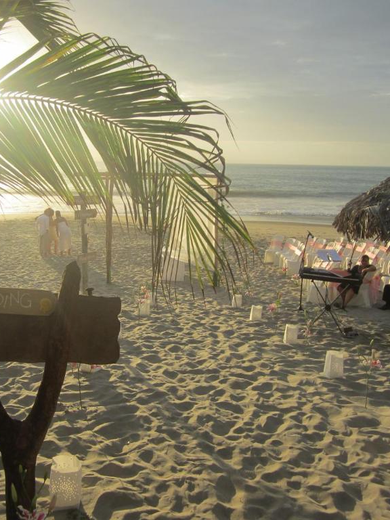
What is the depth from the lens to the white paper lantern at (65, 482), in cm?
295.5
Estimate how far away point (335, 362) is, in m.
5.125
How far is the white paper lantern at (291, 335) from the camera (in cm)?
628.5
